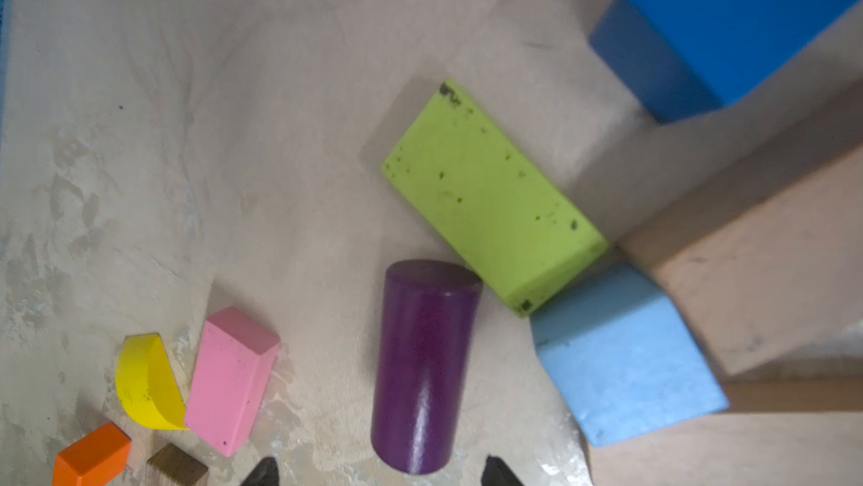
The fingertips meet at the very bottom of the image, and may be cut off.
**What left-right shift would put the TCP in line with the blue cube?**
6.1 cm to the right.

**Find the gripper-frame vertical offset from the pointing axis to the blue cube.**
9.7 cm up.

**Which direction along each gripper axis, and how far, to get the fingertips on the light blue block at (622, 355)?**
5.6 cm to the right / 3.9 cm up / 0.3 cm forward.

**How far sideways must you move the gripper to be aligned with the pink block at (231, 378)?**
6.6 cm to the left.

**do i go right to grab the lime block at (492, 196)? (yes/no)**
Yes.

